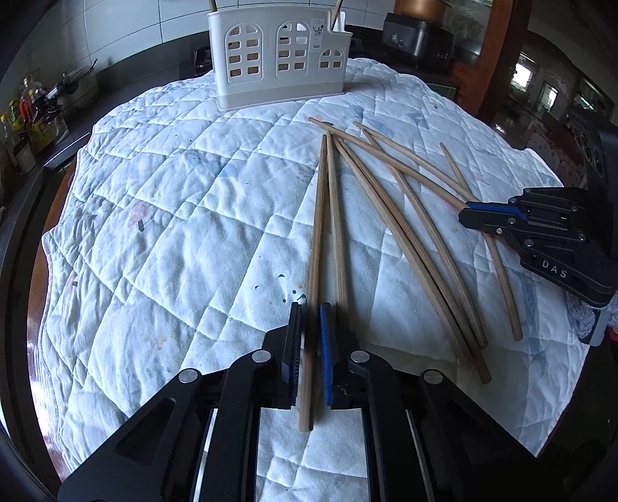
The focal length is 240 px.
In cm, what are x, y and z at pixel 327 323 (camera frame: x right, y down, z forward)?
(0.7, 3.2, 10.1)

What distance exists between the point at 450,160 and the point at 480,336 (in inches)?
7.95

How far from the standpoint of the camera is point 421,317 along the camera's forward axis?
12.9 cm

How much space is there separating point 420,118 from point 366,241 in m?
0.269

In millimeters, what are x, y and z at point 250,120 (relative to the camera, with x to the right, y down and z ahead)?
(-73, -153, 245)

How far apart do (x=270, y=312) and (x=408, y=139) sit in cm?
24.8

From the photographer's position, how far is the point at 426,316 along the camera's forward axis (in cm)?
12.9

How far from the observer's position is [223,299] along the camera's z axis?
129 millimetres

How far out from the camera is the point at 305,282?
0.452 feet

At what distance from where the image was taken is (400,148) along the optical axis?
224 millimetres

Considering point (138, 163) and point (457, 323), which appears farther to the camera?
point (138, 163)

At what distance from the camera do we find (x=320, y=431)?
3.67 inches

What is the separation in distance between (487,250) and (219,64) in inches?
13.62

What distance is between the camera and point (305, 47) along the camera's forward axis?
0.224m

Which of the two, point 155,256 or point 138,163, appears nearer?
point 155,256

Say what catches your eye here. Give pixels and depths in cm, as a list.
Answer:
- chopstick [318, 231]: 15.5 cm
- caddy [278, 58]: 22.5 cm

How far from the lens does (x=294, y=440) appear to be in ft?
0.294

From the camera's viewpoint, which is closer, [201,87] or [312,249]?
[312,249]
